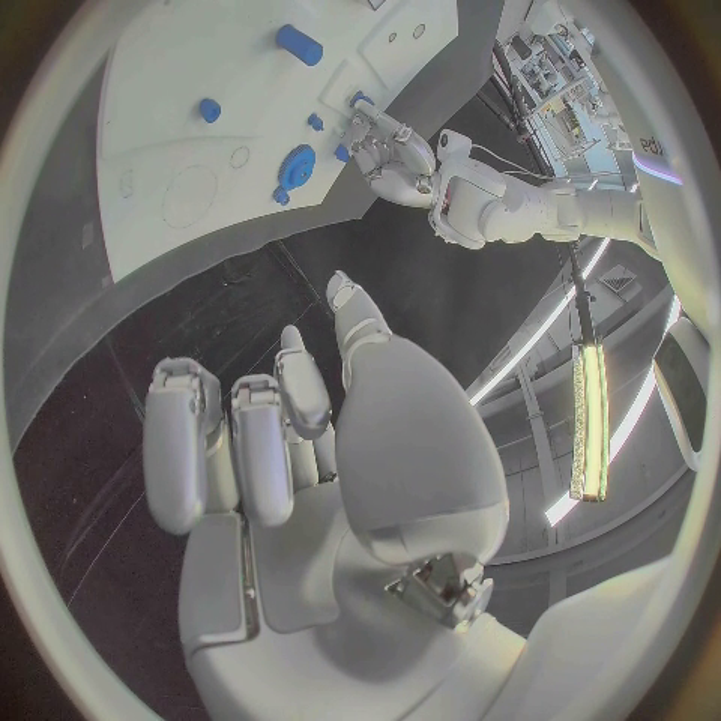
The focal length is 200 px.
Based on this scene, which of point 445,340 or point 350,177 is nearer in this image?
point 350,177

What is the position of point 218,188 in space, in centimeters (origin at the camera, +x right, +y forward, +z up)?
(-15.0, 16.5, 15.3)

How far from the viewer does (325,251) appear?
3.238 ft

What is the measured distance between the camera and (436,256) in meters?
0.95

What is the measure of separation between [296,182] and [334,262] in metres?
0.79

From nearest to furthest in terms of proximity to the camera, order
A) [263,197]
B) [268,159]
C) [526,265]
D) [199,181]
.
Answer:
[199,181]
[268,159]
[263,197]
[526,265]

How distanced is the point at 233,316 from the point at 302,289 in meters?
0.40

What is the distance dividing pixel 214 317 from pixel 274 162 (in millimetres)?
634

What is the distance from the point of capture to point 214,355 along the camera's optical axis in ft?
2.17

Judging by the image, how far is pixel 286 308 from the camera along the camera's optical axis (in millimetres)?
927

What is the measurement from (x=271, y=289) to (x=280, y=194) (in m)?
0.68

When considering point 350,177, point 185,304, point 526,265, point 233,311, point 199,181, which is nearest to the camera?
point 199,181

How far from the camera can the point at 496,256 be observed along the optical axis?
2.987ft

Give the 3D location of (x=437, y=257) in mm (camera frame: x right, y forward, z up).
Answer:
(442, 956, 428)

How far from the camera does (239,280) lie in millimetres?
753

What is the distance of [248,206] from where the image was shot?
9.21 inches

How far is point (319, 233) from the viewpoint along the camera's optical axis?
94.0 cm

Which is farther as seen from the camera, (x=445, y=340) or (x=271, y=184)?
(x=445, y=340)

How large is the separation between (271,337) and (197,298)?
34.2cm

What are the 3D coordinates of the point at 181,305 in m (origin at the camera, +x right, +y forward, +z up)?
(-0.628, 0.570, 0.158)

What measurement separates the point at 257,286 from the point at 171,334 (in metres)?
0.40

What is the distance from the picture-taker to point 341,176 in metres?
0.38

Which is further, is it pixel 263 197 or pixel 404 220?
pixel 404 220
